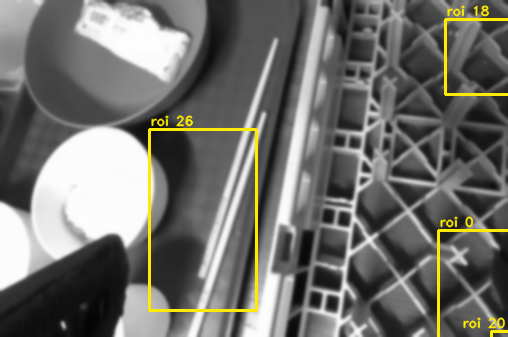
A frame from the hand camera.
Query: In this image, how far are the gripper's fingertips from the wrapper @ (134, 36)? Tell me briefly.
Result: roughly 360 mm
